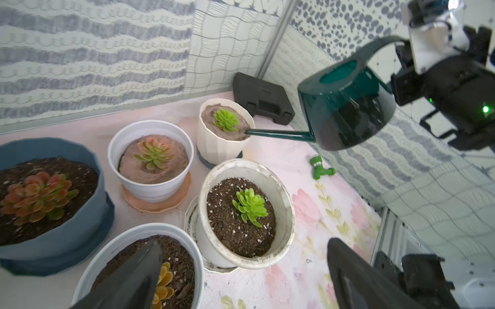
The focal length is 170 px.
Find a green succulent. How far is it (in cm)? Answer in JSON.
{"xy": [251, 208], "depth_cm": 29.7}
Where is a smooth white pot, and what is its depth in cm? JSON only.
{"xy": [238, 168], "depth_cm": 33.1}
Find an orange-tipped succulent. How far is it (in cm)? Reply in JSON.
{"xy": [52, 195], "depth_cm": 21.9}
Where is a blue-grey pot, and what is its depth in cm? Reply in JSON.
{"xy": [52, 252], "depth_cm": 22.5}
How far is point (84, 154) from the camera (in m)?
0.256
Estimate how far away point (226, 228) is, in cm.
27.4
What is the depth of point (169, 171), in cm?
31.0
